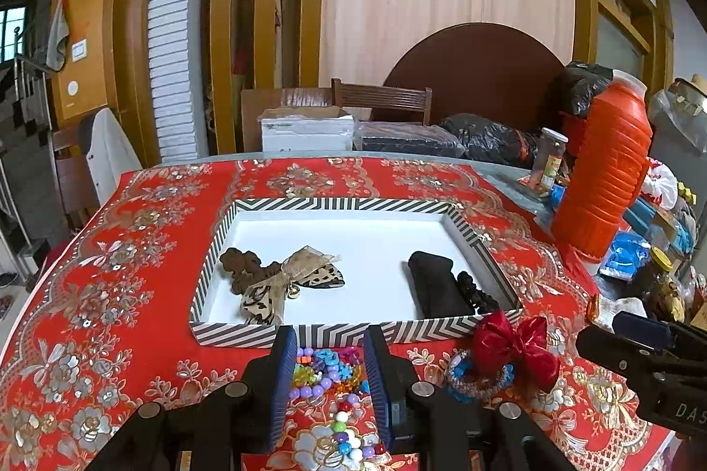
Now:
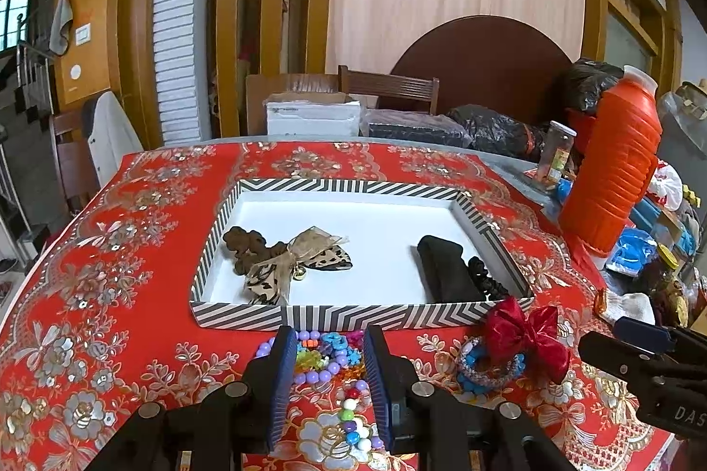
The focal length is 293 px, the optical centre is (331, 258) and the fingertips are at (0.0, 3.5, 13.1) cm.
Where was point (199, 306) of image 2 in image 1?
[199, 326]
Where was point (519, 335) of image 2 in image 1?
[507, 346]
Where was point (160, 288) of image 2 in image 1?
[161, 307]
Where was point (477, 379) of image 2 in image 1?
[464, 391]
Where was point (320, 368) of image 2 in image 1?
[313, 383]
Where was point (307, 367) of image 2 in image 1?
[301, 382]
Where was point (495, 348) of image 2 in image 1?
[483, 360]
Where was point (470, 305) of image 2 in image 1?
[458, 319]
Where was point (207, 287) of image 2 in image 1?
[205, 307]
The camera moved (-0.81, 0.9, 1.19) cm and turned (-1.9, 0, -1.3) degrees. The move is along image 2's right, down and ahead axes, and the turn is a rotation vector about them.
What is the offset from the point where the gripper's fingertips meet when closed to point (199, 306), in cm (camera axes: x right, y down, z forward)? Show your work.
Same point in image 1: (199, 326)
Lens distortion: too large to triangulate
Depth ~ 21.9 cm
Right of the camera ~ -10.7 cm
Down from the camera ~ 3.9 cm
Offset = (right, down, depth) - fingertips = (-10.7, 3.9, 21.9) - (0.0, 3.5, 13.1) = (-10.7, 0.4, 8.8) cm
If I closed now, would that point be between the fingertips? no
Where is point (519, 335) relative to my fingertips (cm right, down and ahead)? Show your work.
Same point in image 1: (507, 346)
Lens distortion: too large to triangulate
Depth ~ 21.9 cm
Right of the camera ~ 17.1 cm
Down from the camera ~ 6.9 cm
Offset = (right, down, depth) - fingertips = (17.1, 6.9, 21.9) - (0.0, 3.5, 13.1) = (17.1, 3.4, 8.8) cm
If I closed now, would that point be between the fingertips? no
